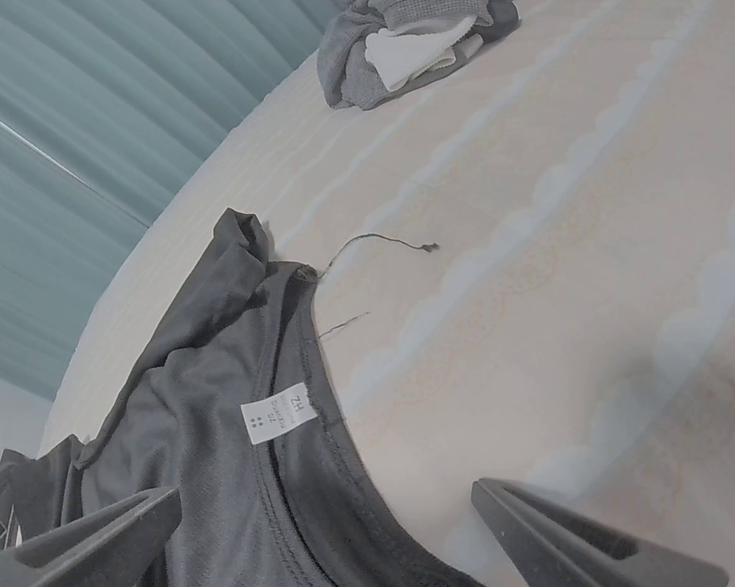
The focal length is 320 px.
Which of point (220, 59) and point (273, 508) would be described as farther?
point (220, 59)

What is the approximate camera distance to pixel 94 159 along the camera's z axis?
106.3 cm

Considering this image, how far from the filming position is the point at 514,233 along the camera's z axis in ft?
0.42

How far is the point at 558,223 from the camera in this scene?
0.393 ft

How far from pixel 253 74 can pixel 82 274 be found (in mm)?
1311

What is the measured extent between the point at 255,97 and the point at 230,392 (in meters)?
1.46

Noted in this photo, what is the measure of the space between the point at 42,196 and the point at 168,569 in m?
1.77

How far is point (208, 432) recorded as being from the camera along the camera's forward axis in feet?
0.51

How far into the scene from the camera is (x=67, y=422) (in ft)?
1.42

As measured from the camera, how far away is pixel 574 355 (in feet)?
0.30

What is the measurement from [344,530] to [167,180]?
5.252ft

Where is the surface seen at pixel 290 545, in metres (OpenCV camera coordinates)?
(-0.026, 0.095, 0.096)

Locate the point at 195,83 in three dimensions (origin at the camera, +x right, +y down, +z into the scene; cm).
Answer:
(-68.1, -90.5, 110.1)

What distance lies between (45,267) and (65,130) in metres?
0.74

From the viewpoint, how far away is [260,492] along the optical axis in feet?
0.39

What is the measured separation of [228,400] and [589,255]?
18.7 cm

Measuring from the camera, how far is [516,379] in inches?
3.88

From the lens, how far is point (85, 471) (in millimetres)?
248

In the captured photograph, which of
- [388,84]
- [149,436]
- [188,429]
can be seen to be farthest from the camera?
[388,84]

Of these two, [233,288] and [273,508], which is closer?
[273,508]

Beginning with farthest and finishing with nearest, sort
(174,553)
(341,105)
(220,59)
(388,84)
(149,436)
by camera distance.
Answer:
(220,59) > (341,105) > (388,84) > (149,436) > (174,553)

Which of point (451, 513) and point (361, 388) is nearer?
point (451, 513)

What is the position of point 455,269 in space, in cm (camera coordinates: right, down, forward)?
(3.7, -1.0, 13.6)
